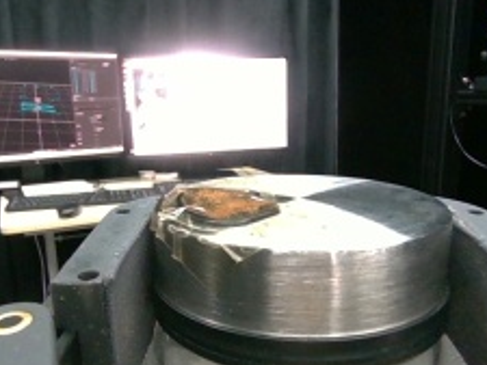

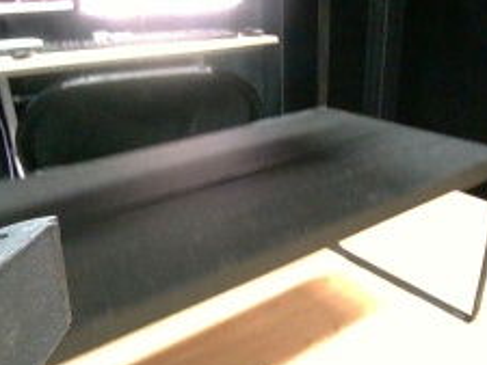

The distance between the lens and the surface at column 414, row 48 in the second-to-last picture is 127.8 cm.
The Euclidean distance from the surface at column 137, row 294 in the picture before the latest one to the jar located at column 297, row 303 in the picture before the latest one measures 3.0 cm.
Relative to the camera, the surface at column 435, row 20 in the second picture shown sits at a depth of 131.8 cm.
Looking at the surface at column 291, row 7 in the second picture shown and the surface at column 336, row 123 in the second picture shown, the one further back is the surface at column 291, row 7 in the second picture shown.
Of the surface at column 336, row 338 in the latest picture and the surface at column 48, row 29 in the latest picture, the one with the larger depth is the surface at column 48, row 29 in the latest picture.
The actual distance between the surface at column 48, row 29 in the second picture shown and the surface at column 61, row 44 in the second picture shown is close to 28.4 cm.
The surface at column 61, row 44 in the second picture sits 167.2 cm from the camera.
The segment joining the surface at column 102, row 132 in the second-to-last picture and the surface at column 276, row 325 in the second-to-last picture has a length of 185.9 cm.
